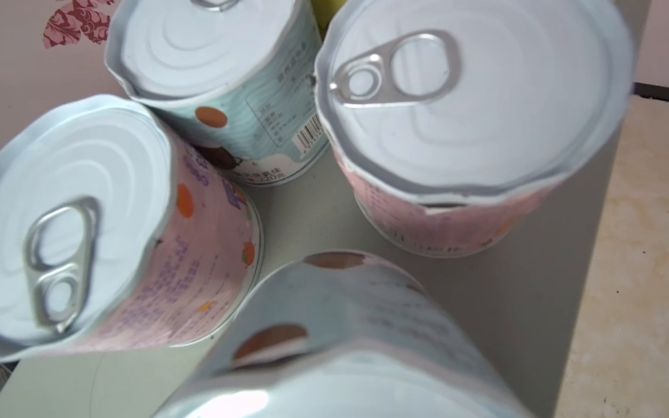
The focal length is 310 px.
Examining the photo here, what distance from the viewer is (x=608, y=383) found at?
37.1cm

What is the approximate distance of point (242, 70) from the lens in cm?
9.3

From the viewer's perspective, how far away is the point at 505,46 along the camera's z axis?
0.075 meters

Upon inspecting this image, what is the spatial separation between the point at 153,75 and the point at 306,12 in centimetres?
5.5

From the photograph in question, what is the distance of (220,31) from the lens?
0.329 feet

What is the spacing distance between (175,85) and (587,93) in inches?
4.46

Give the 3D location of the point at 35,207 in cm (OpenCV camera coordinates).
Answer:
(-9.1, -0.1, 9.4)

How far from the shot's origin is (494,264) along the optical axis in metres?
0.117

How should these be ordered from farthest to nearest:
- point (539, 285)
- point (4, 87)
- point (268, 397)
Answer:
point (4, 87), point (539, 285), point (268, 397)

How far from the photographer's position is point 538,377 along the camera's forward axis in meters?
0.104

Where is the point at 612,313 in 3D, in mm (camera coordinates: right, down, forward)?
(355, 124, 389)

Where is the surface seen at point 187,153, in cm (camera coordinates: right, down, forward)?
(-4.9, -1.8, 10.2)

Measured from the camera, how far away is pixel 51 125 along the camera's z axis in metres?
0.104

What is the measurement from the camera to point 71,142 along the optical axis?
10.0 centimetres

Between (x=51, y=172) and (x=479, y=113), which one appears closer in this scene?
(x=479, y=113)

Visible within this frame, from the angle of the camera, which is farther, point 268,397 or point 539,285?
point 539,285

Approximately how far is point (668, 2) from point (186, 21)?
609 mm

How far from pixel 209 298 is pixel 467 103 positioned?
10.2 centimetres

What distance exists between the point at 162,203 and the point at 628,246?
54.9 cm

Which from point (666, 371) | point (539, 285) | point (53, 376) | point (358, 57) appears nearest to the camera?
point (358, 57)

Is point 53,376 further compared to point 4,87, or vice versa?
point 4,87

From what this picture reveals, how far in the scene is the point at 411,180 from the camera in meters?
0.072

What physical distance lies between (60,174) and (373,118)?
0.098 metres
